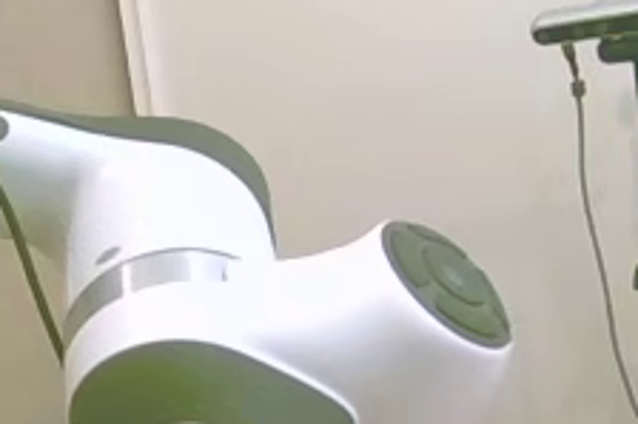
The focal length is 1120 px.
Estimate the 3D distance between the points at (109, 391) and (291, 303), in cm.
7.7
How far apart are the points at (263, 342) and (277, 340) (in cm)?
0.6
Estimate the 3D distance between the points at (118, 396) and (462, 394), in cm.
13.6
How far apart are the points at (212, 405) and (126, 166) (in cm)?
12.9
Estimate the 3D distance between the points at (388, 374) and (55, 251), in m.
0.170
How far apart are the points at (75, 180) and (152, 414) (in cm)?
12.9
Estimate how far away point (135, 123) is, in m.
0.503
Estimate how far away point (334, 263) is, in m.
0.438
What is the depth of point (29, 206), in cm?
49.3
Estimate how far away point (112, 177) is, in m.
0.483
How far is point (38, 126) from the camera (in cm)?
48.1
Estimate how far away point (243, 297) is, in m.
0.427
